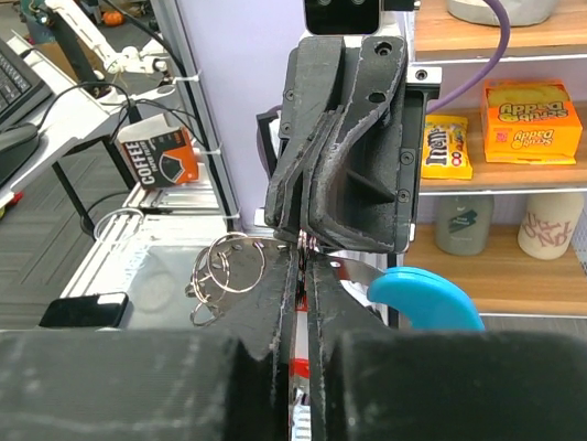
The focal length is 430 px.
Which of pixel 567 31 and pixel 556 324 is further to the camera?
pixel 556 324

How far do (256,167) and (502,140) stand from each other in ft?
1.338

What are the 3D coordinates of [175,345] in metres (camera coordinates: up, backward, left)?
(-0.010, -0.035, 0.009)

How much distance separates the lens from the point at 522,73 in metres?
0.592

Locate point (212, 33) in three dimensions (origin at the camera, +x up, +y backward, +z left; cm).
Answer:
(26.7, -61.4, 11.7)

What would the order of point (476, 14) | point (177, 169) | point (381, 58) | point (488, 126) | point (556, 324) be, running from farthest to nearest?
point (177, 169) → point (556, 324) → point (488, 126) → point (476, 14) → point (381, 58)

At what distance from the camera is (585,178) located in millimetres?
486

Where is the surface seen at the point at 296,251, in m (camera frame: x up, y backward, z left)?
(-0.010, -0.138, -0.001)

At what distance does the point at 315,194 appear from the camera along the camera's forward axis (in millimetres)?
131

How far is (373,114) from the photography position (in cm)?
17.5

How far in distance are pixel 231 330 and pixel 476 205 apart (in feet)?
2.105

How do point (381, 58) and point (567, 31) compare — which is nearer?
point (381, 58)

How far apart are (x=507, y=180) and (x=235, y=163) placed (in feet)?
1.467

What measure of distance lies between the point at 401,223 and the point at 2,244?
2507mm

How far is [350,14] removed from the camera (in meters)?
0.227

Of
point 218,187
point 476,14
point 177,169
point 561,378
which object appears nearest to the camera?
point 561,378

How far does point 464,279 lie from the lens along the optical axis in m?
0.695

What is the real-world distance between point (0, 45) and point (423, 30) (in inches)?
24.28

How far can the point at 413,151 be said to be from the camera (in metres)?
0.207

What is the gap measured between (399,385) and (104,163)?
2827mm

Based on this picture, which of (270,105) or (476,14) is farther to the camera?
(270,105)

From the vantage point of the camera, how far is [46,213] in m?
2.344

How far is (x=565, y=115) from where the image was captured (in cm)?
51.0
